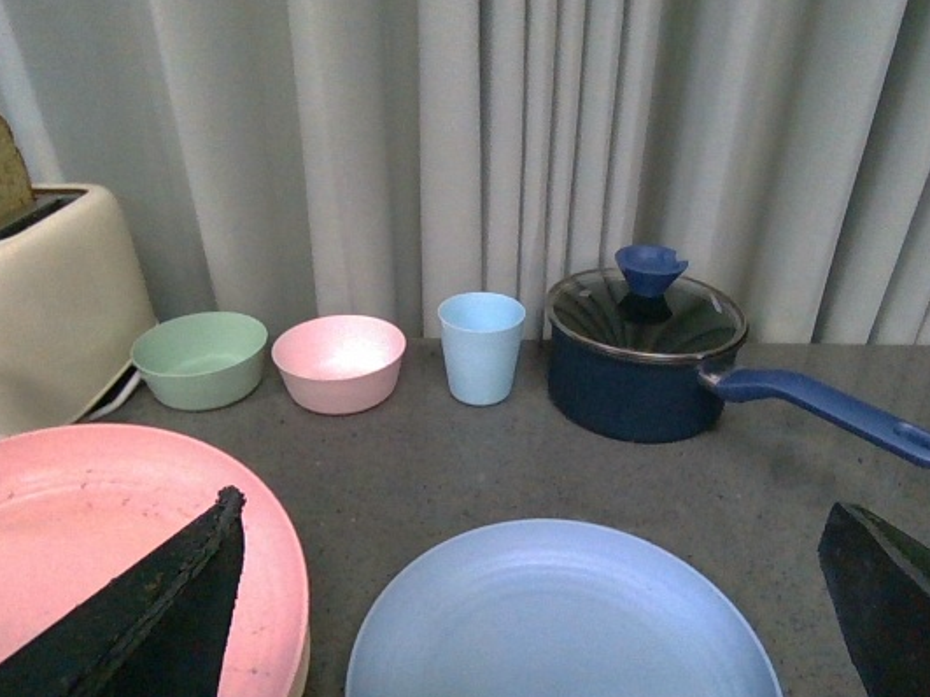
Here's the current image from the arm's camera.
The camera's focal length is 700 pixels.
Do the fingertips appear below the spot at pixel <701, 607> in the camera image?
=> no
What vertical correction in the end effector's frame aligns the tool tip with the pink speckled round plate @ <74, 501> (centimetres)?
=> down by 19.3 centimetres
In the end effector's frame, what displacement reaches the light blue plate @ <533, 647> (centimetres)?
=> right by 2.7 centimetres; down by 26.7 centimetres; forward by 18.7 centimetres
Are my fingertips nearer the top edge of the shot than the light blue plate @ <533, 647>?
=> yes
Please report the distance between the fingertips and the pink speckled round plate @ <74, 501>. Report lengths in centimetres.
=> 37.6 centimetres
